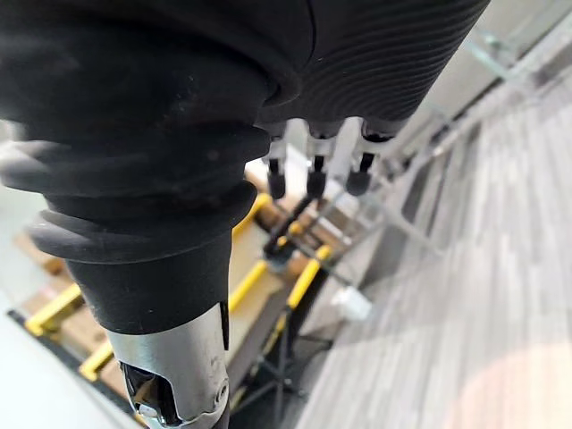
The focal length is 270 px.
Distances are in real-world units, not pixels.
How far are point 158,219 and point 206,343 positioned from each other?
0.053m

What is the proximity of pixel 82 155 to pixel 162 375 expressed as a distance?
0.239 ft

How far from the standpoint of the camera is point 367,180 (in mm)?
159

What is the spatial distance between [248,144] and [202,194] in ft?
0.055

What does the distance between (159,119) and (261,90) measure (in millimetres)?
24

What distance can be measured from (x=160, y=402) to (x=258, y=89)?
10.5 centimetres

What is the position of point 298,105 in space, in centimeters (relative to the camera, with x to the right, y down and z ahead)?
(0.6, -3.8, 8.6)

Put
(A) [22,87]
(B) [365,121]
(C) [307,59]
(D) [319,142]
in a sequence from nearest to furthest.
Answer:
(A) [22,87], (C) [307,59], (B) [365,121], (D) [319,142]

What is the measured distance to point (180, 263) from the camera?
0.240ft

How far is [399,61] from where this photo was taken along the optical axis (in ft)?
0.228

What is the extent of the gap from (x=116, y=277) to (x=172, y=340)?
2.9cm

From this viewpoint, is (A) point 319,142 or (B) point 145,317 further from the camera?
(A) point 319,142

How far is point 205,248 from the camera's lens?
7.5 cm

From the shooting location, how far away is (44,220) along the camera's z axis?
0.199 feet

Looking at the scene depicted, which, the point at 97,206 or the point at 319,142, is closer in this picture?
the point at 97,206

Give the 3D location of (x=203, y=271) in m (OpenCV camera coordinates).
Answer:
(-0.022, 0.014, 0.079)

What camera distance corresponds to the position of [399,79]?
0.077 m

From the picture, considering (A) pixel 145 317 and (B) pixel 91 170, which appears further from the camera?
(A) pixel 145 317

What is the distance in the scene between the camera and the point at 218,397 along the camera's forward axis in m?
0.107

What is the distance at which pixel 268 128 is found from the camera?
10.8 cm

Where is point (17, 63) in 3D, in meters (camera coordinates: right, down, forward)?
(-0.041, -0.025, 0.041)

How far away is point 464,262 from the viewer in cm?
93.3

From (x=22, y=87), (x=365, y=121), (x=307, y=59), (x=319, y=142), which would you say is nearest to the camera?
(x=22, y=87)
